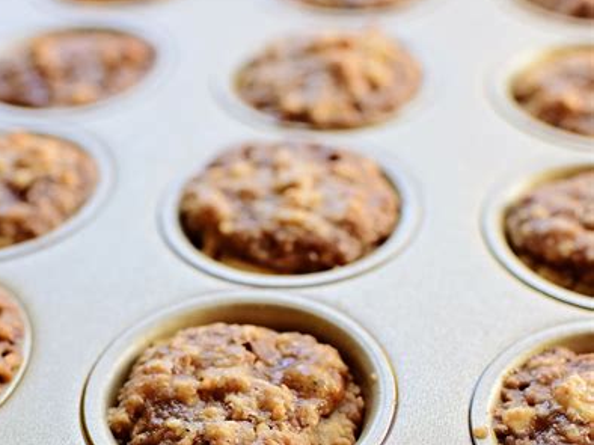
The pecan pie muffin near x=238, y=411 has a depth from the camera of 9.2 in.
The camera depth at the round muffin cup near x=241, y=313 is 10.0 in.
The depth of pixel x=73, y=183 minus the depth of pixel x=282, y=405 comes out to 2.0 in.
